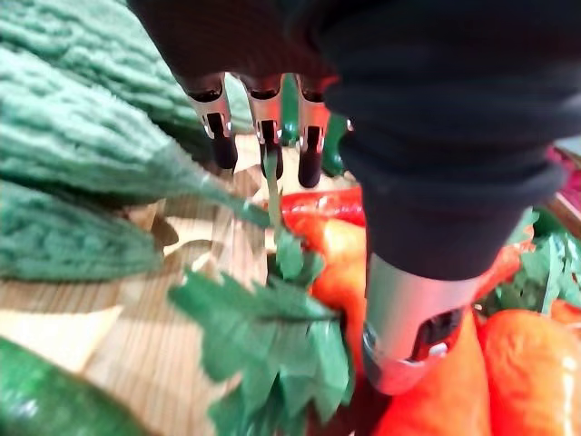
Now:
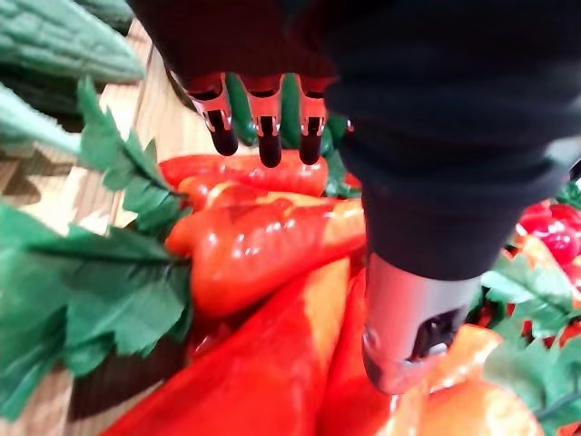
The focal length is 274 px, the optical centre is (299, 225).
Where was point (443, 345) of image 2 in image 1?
on the gripper
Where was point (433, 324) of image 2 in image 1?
on the gripper
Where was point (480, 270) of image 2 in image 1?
on the gripper
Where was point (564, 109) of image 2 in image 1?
on the gripper
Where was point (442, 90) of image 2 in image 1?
on the gripper
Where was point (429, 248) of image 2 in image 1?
on the gripper
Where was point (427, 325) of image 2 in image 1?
on the gripper
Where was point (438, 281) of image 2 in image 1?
on the gripper
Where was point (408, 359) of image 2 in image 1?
on the gripper
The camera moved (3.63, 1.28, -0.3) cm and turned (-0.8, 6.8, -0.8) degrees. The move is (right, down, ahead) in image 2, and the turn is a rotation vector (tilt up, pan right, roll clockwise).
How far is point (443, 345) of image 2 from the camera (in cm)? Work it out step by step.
Same point in image 1: it moves with the camera, so can't triangulate
Estimated depth ≈ 7.5 cm
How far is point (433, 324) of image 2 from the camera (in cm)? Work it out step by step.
Same point in image 1: it moves with the camera, so can't triangulate
Estimated depth ≈ 7.1 cm
